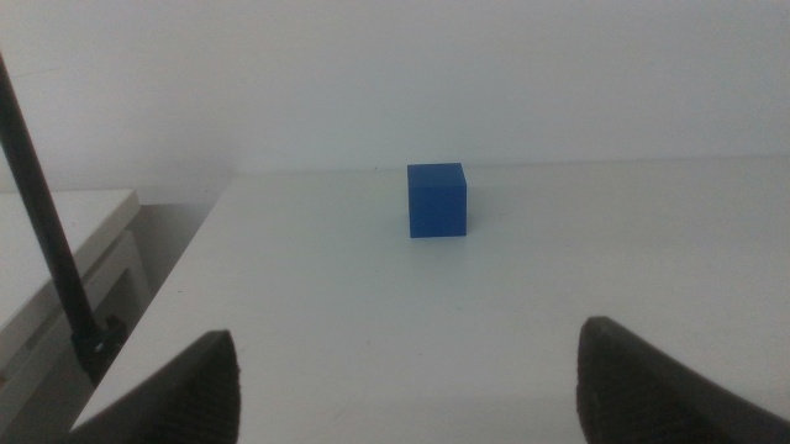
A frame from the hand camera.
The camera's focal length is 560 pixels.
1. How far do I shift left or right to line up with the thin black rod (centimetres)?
Left: 29 cm
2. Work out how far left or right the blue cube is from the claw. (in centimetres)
Right: 3 cm
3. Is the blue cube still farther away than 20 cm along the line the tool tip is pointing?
Yep
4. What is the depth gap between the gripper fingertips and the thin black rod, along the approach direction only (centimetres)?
32 cm
